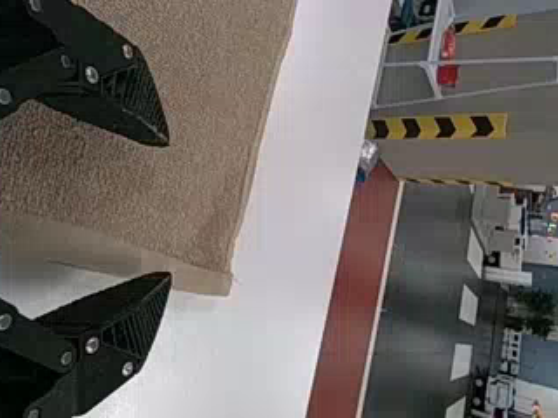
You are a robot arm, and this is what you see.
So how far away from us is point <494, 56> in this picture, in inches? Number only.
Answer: 76.4
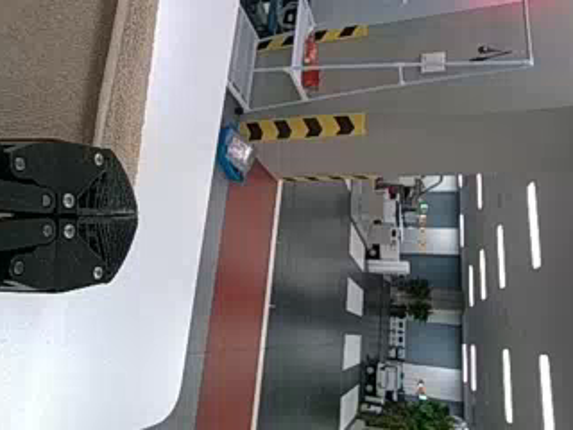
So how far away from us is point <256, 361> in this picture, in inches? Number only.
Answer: 113.1
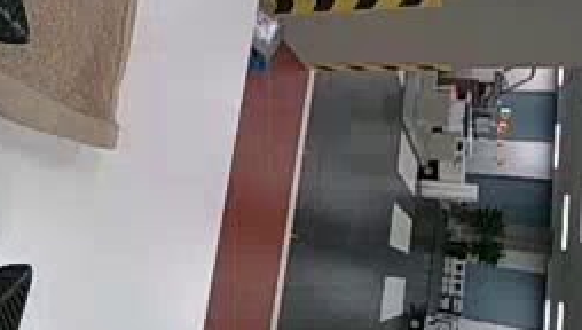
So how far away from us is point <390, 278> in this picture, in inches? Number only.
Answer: 262.0
